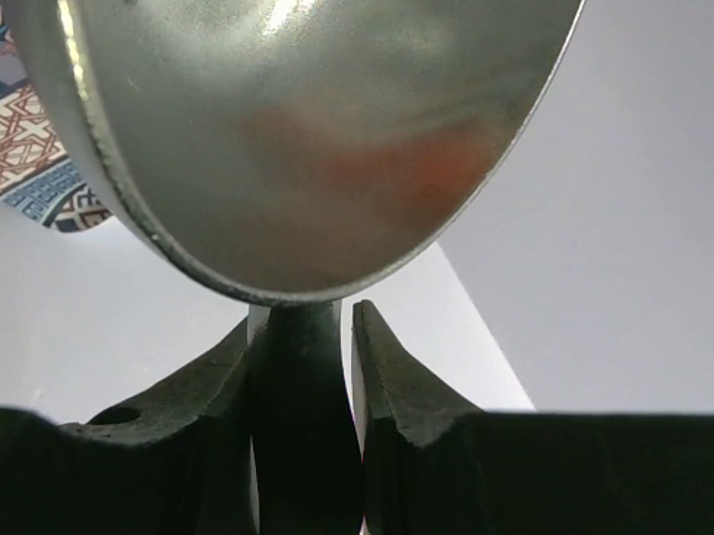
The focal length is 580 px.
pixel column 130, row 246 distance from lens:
17.3 inches
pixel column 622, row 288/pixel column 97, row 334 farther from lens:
pixel column 622, row 288
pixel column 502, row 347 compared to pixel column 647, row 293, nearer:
pixel column 647, row 293
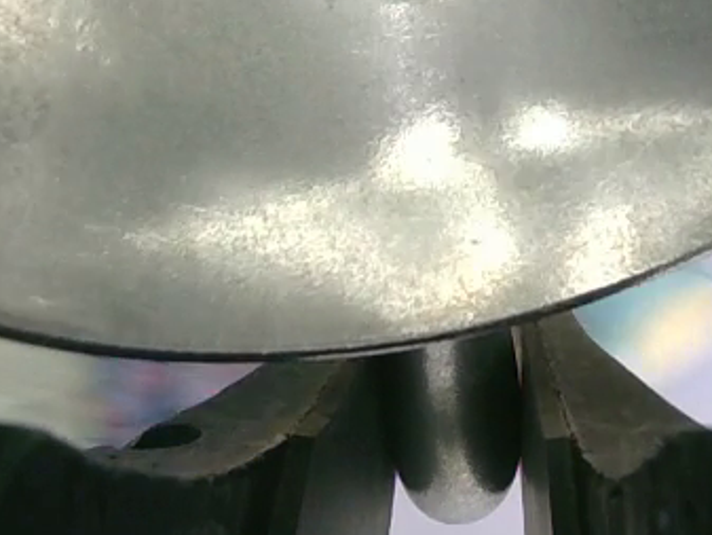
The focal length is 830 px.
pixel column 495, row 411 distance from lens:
4.5 inches
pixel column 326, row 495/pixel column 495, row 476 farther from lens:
pixel column 495, row 476
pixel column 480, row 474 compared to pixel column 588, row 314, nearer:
pixel column 480, row 474
